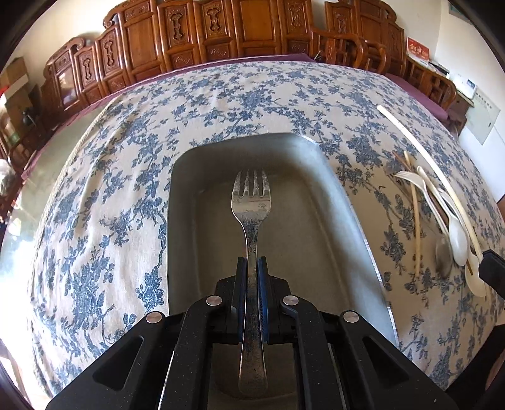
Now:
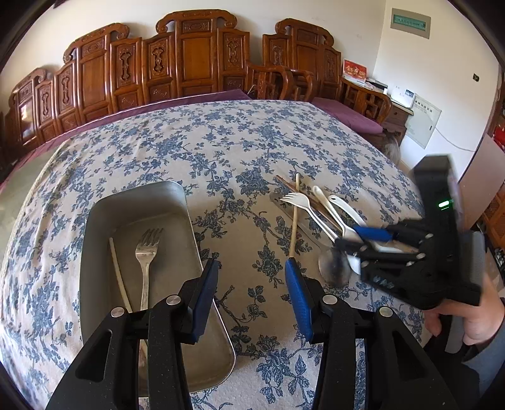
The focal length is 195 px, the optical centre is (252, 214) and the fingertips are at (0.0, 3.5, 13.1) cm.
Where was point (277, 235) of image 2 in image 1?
[398, 216]
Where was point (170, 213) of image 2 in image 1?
[282, 174]
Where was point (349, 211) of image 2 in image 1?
[451, 200]
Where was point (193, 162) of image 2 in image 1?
[292, 119]
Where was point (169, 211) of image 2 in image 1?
[281, 172]
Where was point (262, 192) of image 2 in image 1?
[377, 164]
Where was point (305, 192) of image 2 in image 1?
[413, 172]
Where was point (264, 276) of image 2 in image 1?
[391, 260]
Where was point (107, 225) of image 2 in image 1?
[193, 184]
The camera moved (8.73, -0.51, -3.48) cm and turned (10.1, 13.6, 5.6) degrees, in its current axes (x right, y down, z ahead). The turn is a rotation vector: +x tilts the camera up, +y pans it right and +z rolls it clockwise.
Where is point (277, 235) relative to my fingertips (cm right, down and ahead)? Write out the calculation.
Match in image 1: (398, 216)
Lens distortion: too large to triangulate
Depth ≈ 23.7 cm
Right of the camera = (x - centre x) · depth / focal length = (277 - 252) · 23.7 / 195 = 3.0 cm
Down from the camera = (y - centre y) · depth / focal length = (235 - 214) · 23.7 / 195 = 2.6 cm
Offset = (right, down, depth) - fingertips = (3.0, 2.6, 23.7) - (0.0, 3.5, 13.1) = (3.0, -0.9, 10.6) cm
Would closing now pinch that exact spot? no
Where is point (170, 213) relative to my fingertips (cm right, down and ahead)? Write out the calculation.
Match in image 1: (282, 174)
Lens distortion: too large to triangulate
Depth ≈ 23.6 cm
Right of the camera ≈ -10.5 cm
Down from the camera ≈ -0.2 cm
Offset = (right, down, depth) - fingertips = (-10.5, -0.2, 23.6) - (0.0, 3.5, 13.1) = (-10.5, -3.7, 10.5) cm
Would closing now pinch that exact spot? no
